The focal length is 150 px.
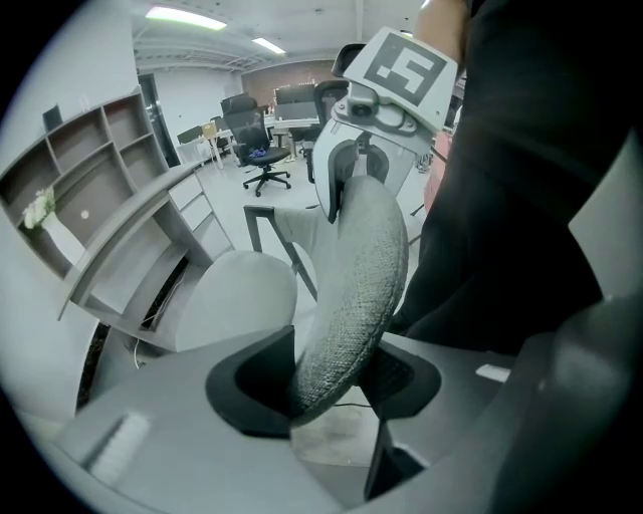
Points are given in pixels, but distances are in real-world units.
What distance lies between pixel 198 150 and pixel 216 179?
181.7 cm

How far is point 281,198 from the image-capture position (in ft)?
5.554

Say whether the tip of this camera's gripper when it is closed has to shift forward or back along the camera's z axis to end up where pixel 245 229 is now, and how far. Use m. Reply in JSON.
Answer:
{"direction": "forward", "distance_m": 1.251}

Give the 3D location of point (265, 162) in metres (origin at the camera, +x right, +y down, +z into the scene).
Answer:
(-0.607, -1.017, 1.476)

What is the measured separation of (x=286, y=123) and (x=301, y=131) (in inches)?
15.26

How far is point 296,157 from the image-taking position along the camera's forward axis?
2743 mm

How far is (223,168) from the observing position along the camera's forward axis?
2.667m

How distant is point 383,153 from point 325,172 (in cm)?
6.6

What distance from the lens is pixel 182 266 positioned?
103.2 centimetres

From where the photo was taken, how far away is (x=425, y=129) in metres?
0.103

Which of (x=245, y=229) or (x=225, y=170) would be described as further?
(x=225, y=170)

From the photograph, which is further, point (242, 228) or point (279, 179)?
point (279, 179)

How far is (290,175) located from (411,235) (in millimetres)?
1853

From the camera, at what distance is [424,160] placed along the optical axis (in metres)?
2.427

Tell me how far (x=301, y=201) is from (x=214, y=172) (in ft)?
8.207

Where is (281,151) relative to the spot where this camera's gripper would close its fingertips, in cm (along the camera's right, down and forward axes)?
(-48.1, -130.9, 150.3)

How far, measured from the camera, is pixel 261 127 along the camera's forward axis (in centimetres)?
156.5

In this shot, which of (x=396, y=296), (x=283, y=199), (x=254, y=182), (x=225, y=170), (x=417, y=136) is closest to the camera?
(x=396, y=296)

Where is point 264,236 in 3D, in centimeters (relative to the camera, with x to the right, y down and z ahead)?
(-50.0, -15.6, 130.5)

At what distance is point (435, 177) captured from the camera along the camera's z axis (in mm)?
935

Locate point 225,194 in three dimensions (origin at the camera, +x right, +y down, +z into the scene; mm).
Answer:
(-1348, -847, 1867)

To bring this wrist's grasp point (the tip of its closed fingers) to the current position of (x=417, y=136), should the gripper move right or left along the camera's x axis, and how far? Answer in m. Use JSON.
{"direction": "right", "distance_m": 0.086}

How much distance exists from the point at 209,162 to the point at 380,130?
4904 millimetres

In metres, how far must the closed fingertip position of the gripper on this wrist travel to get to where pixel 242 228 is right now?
1.508

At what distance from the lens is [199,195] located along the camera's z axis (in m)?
0.727

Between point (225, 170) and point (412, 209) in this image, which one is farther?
point (225, 170)

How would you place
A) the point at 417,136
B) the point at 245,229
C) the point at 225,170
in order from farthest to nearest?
the point at 225,170
the point at 245,229
the point at 417,136
